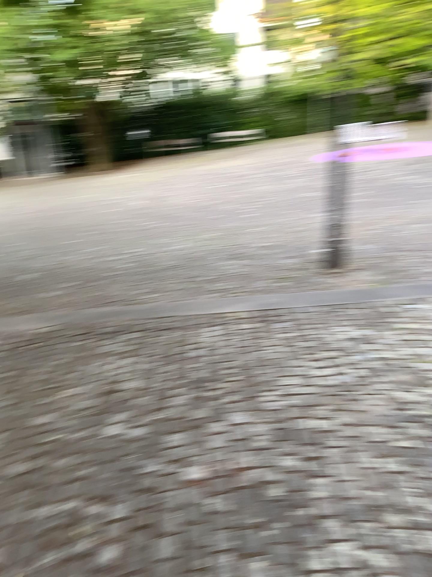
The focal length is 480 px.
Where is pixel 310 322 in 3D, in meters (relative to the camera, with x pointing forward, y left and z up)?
(3.63, -0.71, -0.27)

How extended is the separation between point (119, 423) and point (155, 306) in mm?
1825

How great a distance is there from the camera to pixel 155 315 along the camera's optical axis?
404cm

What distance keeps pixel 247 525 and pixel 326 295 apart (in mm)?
2643

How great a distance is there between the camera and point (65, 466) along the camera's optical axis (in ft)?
7.31

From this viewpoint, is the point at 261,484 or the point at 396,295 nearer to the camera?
the point at 261,484

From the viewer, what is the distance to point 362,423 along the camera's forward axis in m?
2.37

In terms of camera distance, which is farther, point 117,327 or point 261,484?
point 117,327

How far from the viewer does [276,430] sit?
94.0 inches

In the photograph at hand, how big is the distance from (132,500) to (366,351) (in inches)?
69.4

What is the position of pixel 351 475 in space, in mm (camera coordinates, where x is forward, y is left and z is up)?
(2037, -570, -801)

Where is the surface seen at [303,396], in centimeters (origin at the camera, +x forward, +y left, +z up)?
(266, -48, -61)

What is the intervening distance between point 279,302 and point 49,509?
103 inches

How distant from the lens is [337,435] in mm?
2303

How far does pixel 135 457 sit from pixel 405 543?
1198 mm

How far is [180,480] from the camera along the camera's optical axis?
2.09 m

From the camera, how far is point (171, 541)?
1.77 m

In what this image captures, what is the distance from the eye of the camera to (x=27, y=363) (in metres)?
3.30

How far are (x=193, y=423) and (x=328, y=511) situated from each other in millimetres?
864

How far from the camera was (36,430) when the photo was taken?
2.52 m
